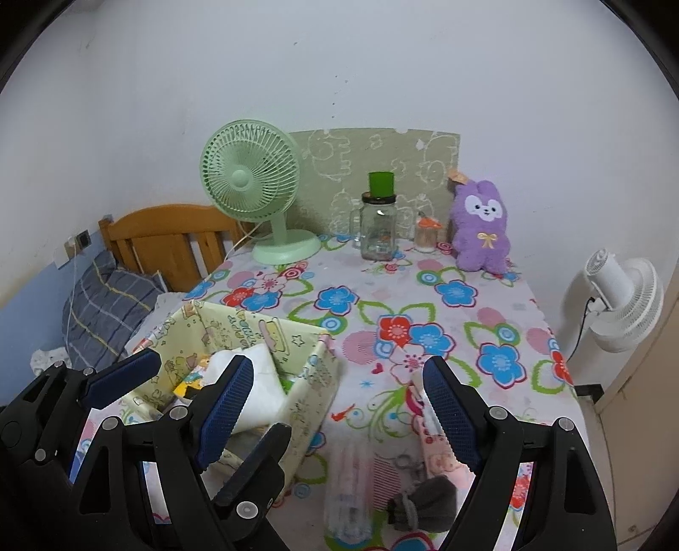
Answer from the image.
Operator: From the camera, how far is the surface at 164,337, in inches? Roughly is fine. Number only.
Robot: 10
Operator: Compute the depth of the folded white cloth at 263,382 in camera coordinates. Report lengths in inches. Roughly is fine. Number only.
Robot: 9
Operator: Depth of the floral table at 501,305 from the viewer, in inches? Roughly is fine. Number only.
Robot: 16
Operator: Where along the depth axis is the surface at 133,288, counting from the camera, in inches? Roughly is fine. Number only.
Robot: 32
